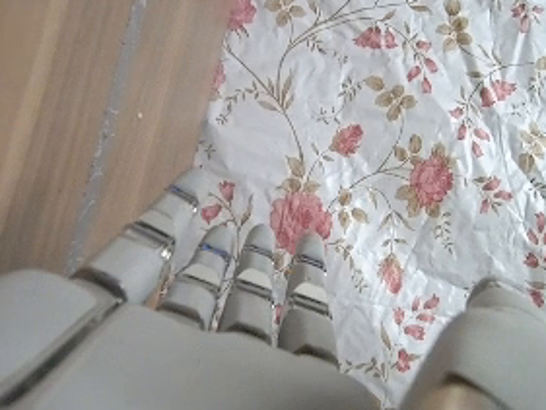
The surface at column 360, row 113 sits 56.3 cm from the camera.
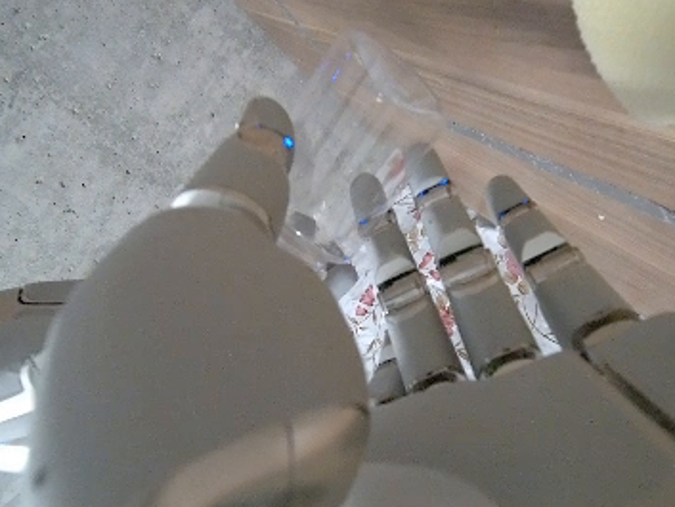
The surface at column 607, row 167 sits 25.7 cm from the camera.
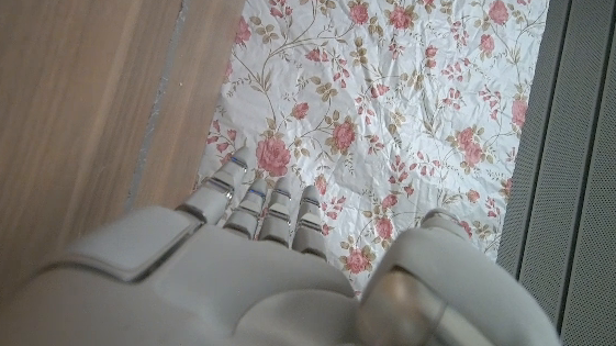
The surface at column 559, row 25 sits 133.7 cm from the camera.
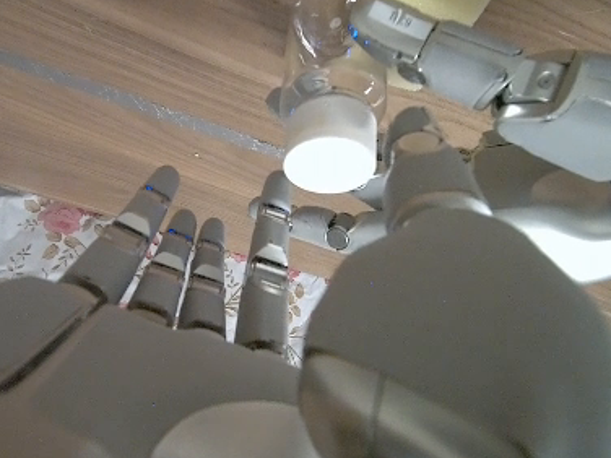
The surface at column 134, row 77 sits 30.5 cm from the camera.
